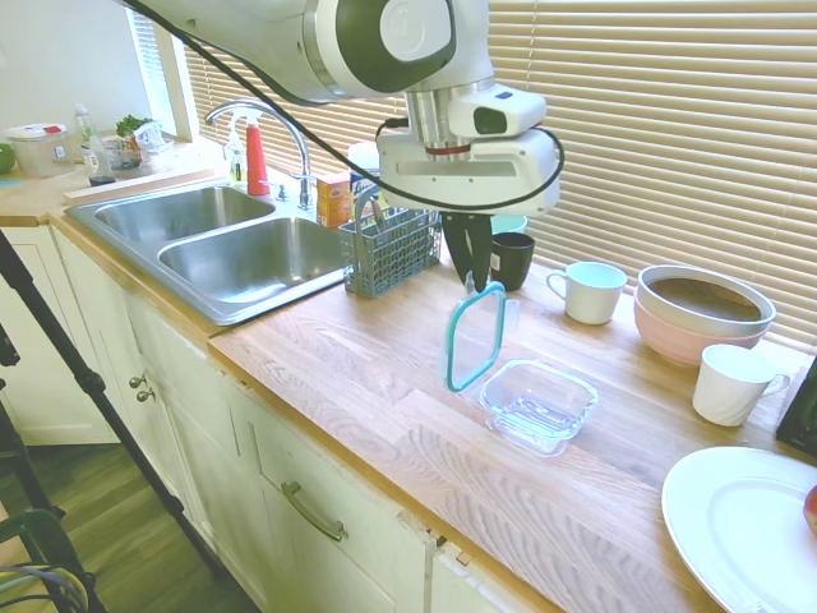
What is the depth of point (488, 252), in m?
0.554
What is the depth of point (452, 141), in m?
0.474
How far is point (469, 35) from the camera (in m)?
0.424
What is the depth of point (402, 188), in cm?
55.3
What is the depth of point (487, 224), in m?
0.529
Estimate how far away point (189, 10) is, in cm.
38.1
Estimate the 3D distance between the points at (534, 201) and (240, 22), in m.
0.293
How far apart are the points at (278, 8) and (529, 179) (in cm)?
25.8
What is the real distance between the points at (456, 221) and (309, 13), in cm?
24.3
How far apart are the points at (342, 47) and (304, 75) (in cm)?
7.0
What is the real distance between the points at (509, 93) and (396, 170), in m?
0.149
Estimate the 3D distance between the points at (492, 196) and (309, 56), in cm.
20.5
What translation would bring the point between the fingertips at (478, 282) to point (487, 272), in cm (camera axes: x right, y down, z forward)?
0.9, -1.1, -1.1
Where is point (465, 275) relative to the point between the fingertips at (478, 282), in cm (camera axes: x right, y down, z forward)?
-1.6, -0.8, -0.9
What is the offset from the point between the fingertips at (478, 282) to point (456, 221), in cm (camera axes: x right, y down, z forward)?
-2.9, -6.4, -4.0
